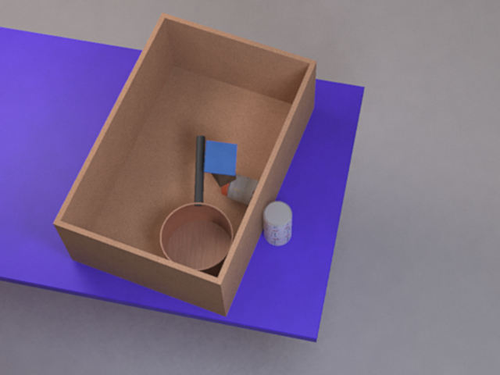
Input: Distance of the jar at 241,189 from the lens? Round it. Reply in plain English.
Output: Close to 8 ft.
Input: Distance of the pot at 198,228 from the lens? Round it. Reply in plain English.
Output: Close to 8 ft.
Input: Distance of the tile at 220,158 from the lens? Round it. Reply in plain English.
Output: Close to 8 ft.
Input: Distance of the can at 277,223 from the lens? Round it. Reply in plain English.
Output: Close to 7 ft.
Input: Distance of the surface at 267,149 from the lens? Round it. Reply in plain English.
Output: Close to 8 ft.
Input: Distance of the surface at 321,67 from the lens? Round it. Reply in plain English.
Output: Close to 11 ft.
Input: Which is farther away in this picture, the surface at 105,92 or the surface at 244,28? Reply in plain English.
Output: The surface at 244,28, I'd say.
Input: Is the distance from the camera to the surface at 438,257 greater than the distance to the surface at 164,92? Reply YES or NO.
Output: YES.
